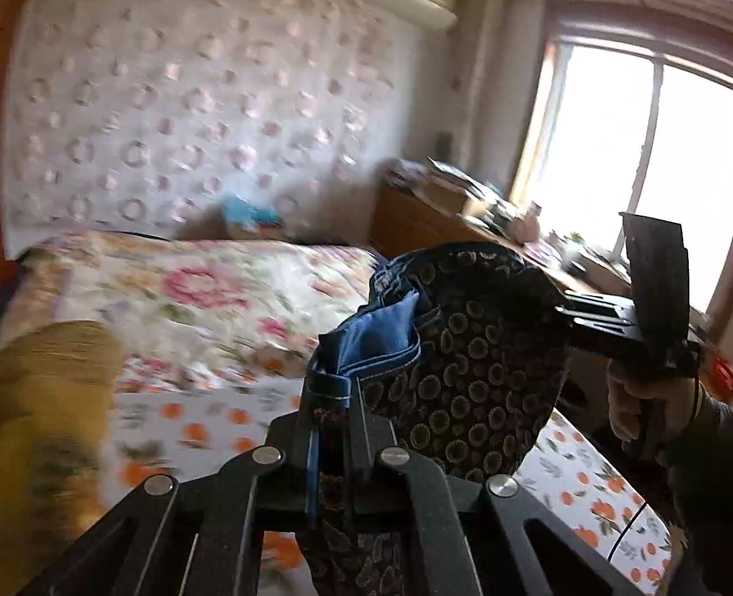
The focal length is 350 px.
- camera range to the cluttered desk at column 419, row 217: 2.03 metres
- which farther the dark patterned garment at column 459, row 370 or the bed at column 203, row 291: the bed
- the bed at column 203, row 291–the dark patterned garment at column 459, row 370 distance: 0.92 metres
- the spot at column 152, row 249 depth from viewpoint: 1.07 metres
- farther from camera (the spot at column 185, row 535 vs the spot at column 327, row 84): the spot at column 327, row 84
